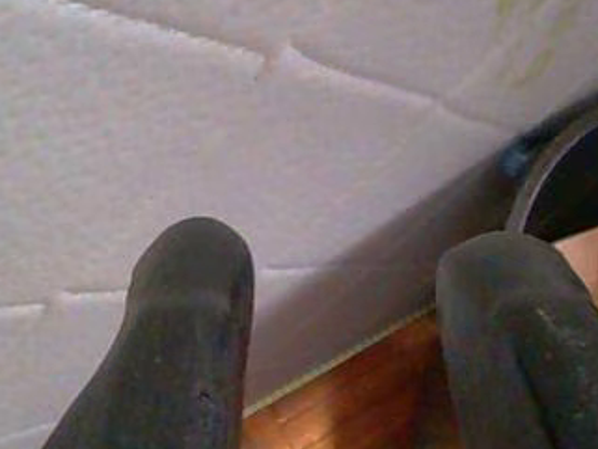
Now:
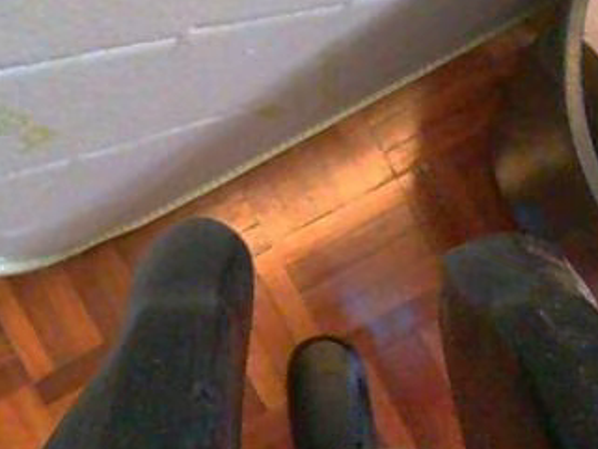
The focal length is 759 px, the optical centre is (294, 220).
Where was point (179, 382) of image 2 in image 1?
on the gripper
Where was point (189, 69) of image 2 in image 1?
[60, 349]
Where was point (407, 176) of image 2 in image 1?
out of view
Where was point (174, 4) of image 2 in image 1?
[37, 259]
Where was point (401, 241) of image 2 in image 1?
out of view
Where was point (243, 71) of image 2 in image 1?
hidden
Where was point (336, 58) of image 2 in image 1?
hidden
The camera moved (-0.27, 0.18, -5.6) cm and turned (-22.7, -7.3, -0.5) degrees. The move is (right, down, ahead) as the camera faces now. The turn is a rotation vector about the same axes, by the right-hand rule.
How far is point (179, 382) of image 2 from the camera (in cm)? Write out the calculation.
Same point in image 1: it moves with the camera, so can't triangulate
Depth by eye ≈ 6.6 cm
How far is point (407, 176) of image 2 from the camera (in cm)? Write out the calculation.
Same point in image 1: out of view, so can't triangulate
Depth by eye ≈ 64.9 cm
